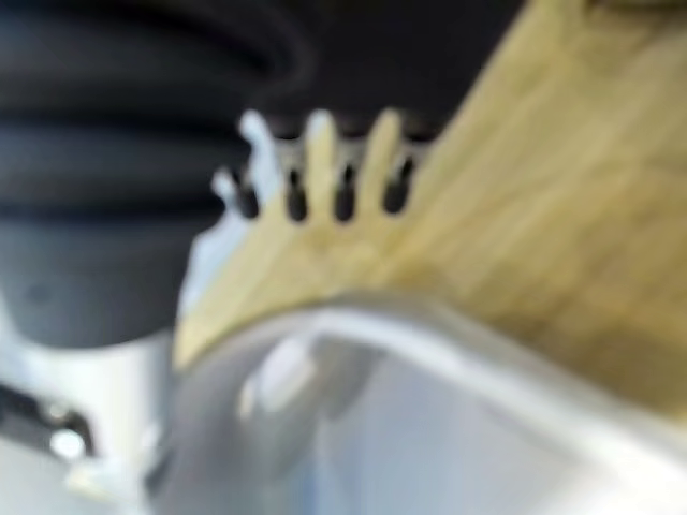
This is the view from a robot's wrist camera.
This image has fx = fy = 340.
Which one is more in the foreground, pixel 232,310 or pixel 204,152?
pixel 204,152
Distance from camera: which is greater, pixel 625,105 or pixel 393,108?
pixel 625,105
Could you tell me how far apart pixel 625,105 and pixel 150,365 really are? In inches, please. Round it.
10 inches
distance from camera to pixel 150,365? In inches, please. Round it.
4 inches
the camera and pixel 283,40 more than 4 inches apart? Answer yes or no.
no
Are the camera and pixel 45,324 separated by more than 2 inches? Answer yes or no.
yes
